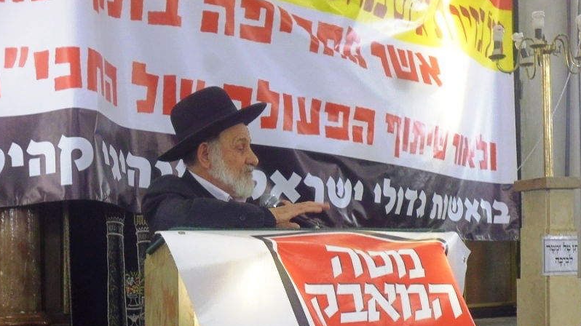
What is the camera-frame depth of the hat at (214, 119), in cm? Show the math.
Edge pixels: (157, 160), (264, 102)
Actual span across the line of sight ≈ 34.3 cm
Apparent span = √((264 - 157)² + (160 - 102)²) = 122 px
Focal length ≈ 990 px
Distance from the camera = focal length · actual span / apparent span = 990 · 34.3 / 122 = 278.3 cm
